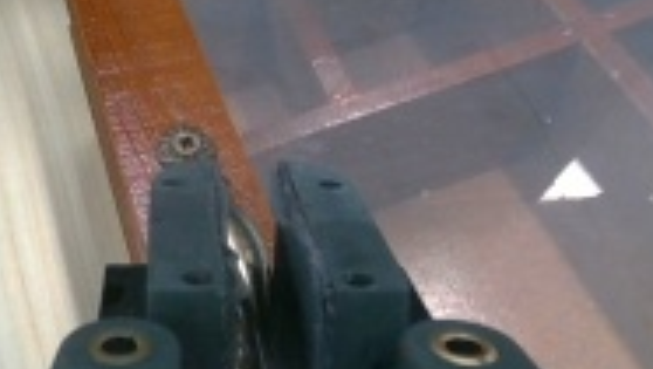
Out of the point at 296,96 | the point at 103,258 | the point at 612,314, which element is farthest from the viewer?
the point at 103,258

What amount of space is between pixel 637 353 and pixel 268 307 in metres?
0.080

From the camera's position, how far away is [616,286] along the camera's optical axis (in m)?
0.160

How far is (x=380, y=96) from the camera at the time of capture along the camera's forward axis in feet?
0.603

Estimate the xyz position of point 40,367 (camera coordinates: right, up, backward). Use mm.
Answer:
(-86, -55, -219)

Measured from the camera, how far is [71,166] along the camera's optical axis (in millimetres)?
261

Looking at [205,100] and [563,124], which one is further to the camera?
[563,124]

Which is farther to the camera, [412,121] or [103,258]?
[103,258]

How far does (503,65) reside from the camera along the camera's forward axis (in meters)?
0.195

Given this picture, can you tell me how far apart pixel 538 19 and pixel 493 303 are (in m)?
0.085

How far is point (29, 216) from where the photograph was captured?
0.249 meters

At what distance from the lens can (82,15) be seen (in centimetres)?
16.5

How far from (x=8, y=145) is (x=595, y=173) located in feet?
0.641

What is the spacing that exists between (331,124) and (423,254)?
0.037 m

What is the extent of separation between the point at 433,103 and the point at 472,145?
1.4 cm

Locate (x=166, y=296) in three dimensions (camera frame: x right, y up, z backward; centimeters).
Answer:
(-1.6, -1.1, -7.5)

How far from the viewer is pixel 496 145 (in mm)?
182

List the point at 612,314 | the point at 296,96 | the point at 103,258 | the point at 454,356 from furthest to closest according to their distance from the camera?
1. the point at 103,258
2. the point at 296,96
3. the point at 612,314
4. the point at 454,356

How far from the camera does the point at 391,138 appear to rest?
17.8 cm

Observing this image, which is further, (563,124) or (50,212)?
(50,212)

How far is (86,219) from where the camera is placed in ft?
0.814

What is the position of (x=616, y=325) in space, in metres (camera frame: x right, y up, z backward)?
(0.051, -0.026, -0.152)

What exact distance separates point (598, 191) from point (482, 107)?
1.21 inches
